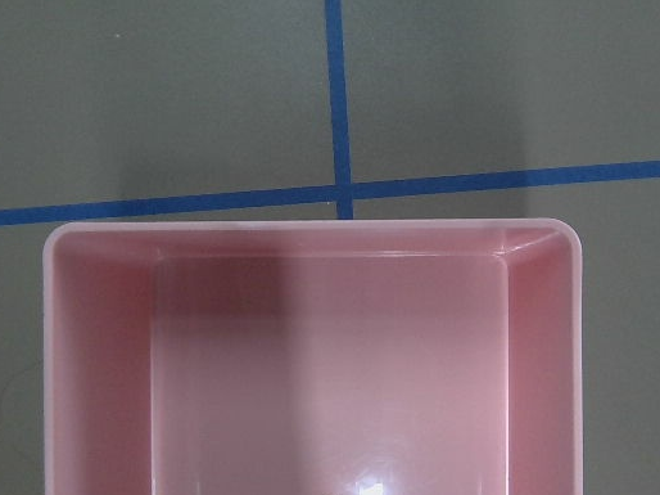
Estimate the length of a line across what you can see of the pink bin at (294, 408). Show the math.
Actual size ≈ 24.4 cm
Opposite edges: (45, 406), (581, 406)
Size in pixels = 581 - 45 = 536 px
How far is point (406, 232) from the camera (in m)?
0.277
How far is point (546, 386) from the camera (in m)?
0.299
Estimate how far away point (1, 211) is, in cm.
37.9
